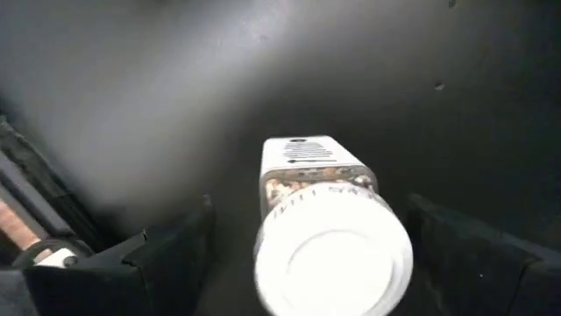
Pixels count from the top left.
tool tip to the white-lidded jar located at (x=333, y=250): 1.3 inches.
